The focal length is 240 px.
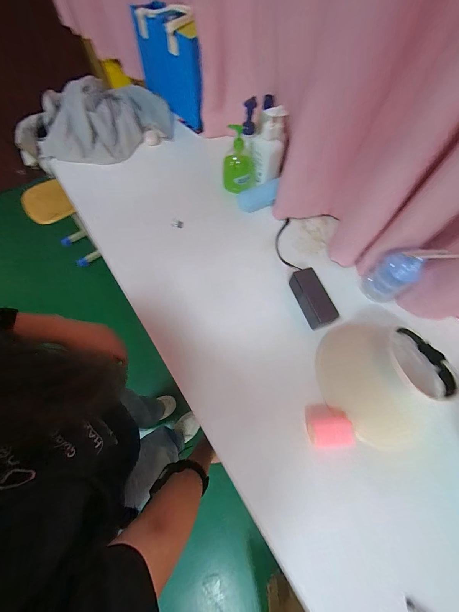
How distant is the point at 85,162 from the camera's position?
757mm

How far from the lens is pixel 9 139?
1.170 m

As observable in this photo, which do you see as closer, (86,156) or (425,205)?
(425,205)

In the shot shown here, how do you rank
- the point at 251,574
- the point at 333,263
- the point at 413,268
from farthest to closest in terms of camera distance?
the point at 251,574 → the point at 333,263 → the point at 413,268

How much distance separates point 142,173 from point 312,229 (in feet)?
1.872

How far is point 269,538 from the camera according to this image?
411 millimetres

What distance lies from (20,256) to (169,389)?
1.523 metres

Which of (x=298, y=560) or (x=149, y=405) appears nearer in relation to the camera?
(x=298, y=560)

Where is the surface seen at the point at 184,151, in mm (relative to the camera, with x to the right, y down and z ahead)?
(-149, -516, 784)

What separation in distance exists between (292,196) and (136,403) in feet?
3.106

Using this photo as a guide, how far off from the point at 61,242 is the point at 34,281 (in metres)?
0.380

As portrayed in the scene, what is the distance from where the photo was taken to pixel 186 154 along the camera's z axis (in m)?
0.772

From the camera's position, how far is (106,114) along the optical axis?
75.8 cm

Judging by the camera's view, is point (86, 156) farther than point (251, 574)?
No

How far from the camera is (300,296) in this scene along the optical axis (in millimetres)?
547

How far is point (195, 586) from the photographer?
3.395 feet

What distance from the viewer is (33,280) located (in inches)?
71.47

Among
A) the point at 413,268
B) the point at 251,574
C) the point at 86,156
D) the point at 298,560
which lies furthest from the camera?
the point at 251,574

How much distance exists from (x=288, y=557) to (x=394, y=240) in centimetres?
59.5

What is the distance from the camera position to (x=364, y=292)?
0.594m

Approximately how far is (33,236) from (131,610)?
83.99 inches

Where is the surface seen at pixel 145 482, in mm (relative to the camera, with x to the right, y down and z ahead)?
(-200, 417, 582)

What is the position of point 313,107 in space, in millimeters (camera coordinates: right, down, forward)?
(177, -421, 501)
